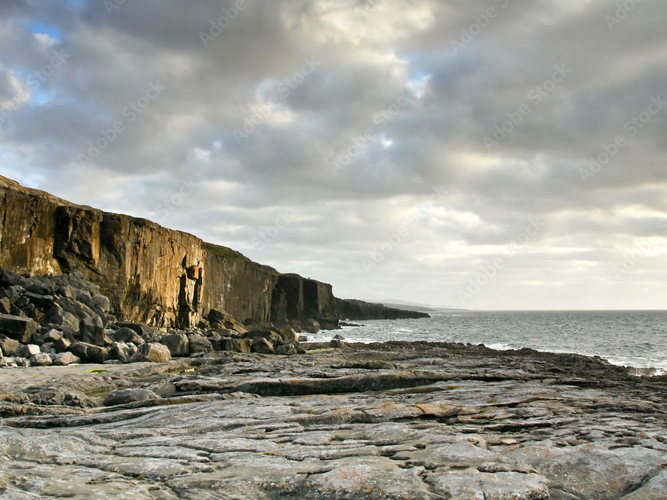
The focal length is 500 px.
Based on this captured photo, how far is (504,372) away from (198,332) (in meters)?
22.5

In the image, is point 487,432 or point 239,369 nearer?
point 487,432

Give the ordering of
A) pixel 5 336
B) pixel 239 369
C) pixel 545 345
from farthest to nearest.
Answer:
pixel 545 345
pixel 5 336
pixel 239 369

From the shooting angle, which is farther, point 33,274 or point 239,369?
point 33,274

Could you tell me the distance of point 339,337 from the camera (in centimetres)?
5229

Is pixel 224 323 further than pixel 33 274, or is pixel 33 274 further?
pixel 224 323

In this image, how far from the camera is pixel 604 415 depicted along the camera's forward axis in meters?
9.89

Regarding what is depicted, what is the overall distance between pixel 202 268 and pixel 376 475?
46.6 metres

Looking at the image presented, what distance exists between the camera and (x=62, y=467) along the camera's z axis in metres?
5.86

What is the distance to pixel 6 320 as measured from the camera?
60.9ft

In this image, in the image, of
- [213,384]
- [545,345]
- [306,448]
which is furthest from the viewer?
[545,345]

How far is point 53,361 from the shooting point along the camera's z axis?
632 inches

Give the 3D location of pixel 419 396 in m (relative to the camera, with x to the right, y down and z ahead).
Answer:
(1.98, 3.37, 11.47)

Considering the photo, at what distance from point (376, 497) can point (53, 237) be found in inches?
1203

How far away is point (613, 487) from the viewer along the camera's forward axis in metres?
5.96

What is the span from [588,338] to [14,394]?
59977mm

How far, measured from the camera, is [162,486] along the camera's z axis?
5.34m

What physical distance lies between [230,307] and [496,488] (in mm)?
59605

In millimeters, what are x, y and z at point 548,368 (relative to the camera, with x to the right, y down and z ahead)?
(8091, 4477, 18966)

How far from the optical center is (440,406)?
32.2 feet

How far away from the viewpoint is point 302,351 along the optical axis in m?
26.4

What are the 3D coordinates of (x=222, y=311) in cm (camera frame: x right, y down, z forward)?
(-1190, 662, 5266)

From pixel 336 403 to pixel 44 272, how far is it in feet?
82.8
